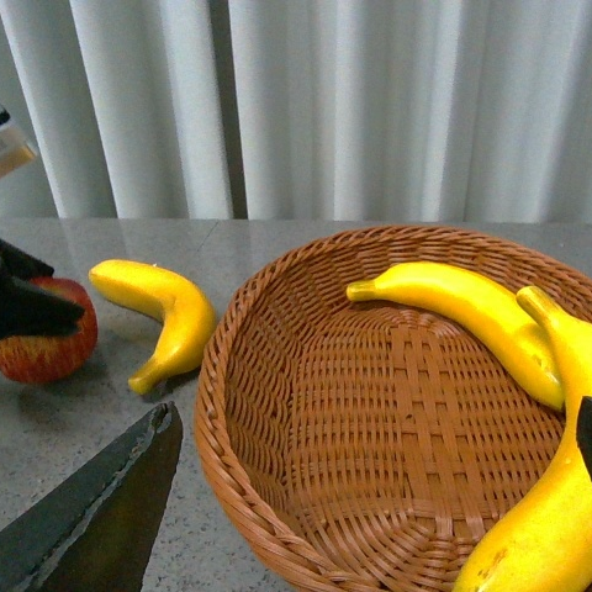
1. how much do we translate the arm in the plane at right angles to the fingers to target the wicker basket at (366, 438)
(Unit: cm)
Slide 1.6 cm to the right and 14.5 cm down.
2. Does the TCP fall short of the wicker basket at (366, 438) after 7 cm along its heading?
yes
